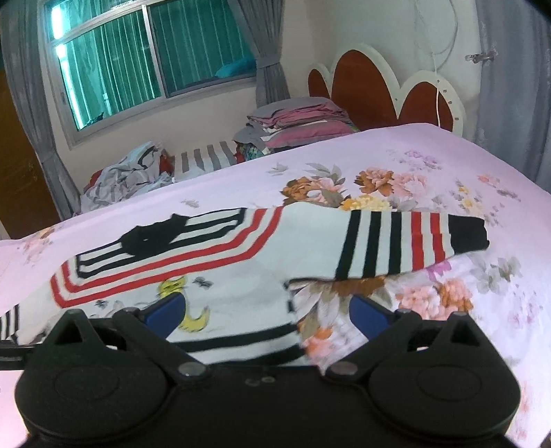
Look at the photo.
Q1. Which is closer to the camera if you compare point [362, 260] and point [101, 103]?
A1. Point [362, 260]

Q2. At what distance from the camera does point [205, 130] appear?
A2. Approximately 72.5 inches

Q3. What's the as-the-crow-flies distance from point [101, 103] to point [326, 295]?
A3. Approximately 85.2 inches

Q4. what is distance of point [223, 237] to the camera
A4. Approximately 17.3 inches

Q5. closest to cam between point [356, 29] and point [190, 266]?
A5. Point [190, 266]

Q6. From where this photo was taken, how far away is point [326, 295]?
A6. Approximately 12.5 inches

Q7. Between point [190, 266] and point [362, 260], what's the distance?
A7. Approximately 10.3 inches

